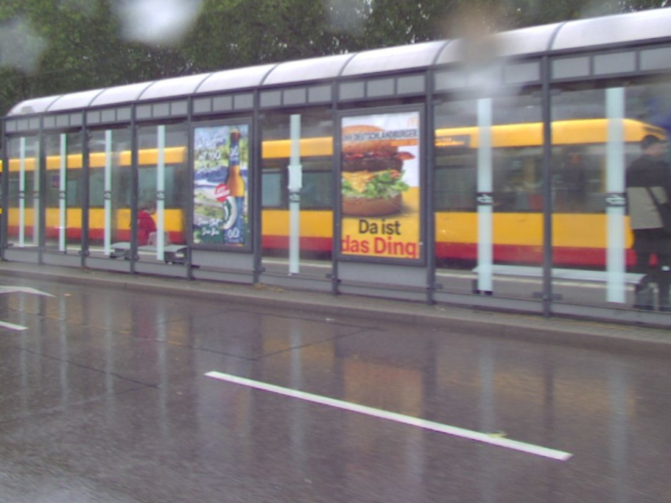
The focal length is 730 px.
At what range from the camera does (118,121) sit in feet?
39.1

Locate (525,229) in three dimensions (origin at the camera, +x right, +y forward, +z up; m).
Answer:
(3.76, 14.84, 0.45)

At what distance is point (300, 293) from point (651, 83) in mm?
4984

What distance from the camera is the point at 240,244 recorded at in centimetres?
1040

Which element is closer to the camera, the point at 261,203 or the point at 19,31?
the point at 261,203

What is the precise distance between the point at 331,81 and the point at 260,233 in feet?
7.60

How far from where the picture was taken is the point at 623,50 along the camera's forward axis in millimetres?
7244

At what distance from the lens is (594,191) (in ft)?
46.1

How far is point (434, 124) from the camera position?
8.51 meters

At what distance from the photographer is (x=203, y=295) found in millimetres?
10010

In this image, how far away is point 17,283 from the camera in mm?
12296

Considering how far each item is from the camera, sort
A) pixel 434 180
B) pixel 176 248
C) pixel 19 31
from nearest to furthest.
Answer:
pixel 434 180 < pixel 176 248 < pixel 19 31

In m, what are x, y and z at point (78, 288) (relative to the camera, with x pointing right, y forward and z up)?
(-4.11, 11.65, -0.57)

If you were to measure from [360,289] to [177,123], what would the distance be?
6.07 meters

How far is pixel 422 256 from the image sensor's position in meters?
8.74

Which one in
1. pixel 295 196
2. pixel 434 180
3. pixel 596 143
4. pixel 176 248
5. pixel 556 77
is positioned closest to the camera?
pixel 556 77

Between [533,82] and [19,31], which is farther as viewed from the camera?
[19,31]

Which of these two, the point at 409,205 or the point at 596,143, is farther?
the point at 596,143

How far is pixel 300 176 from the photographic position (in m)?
9.74

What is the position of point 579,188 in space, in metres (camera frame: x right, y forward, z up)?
(4.63, 14.23, 1.19)

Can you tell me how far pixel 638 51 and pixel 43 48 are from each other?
128 feet

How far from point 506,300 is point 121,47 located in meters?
43.3

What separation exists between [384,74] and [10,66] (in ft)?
138
